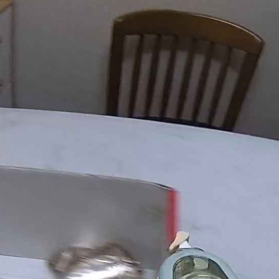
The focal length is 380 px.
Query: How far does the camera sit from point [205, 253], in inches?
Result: That's 6.8in.
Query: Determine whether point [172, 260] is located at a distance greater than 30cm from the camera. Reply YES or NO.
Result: NO
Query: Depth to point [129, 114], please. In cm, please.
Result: Somewhere near 123.4cm.
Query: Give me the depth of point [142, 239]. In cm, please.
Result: Depth: 33.8cm.
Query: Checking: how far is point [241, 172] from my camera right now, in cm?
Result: About 51.9cm from the camera.
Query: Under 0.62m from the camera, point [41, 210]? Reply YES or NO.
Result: YES
